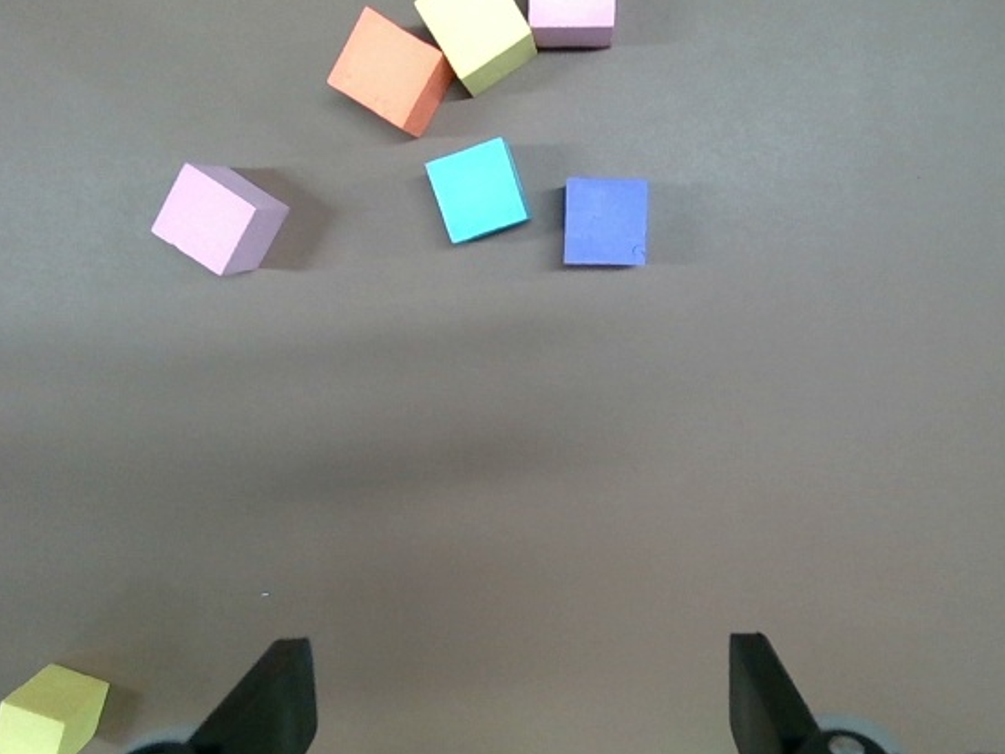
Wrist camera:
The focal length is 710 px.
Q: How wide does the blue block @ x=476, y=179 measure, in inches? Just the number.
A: 2.4
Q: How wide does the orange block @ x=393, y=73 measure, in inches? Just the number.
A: 3.0
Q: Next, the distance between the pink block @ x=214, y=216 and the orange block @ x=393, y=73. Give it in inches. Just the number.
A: 6.6
